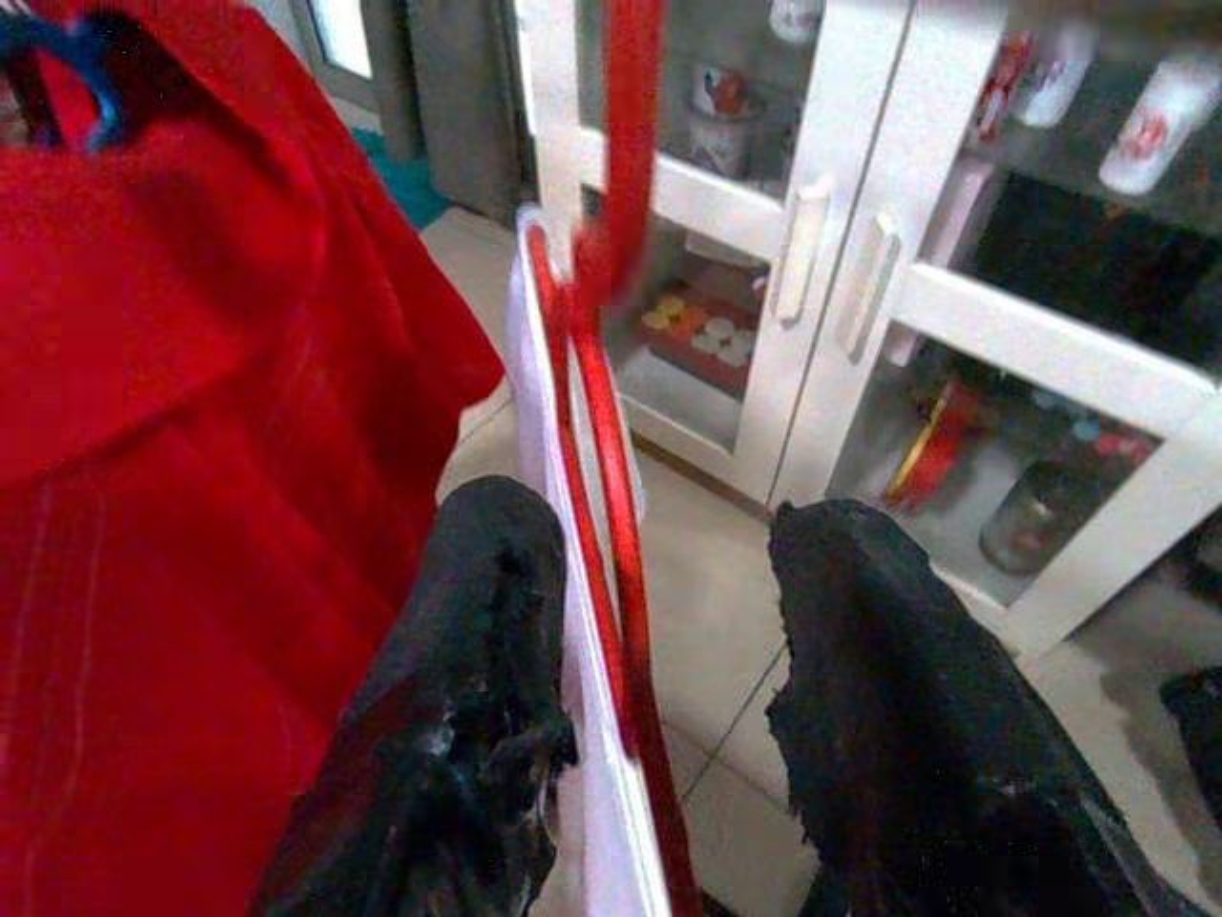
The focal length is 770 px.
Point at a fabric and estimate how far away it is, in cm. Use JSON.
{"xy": [464, 749], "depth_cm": 6.2}
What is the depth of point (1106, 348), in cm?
58.9
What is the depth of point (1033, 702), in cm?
6.7
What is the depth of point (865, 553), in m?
0.083
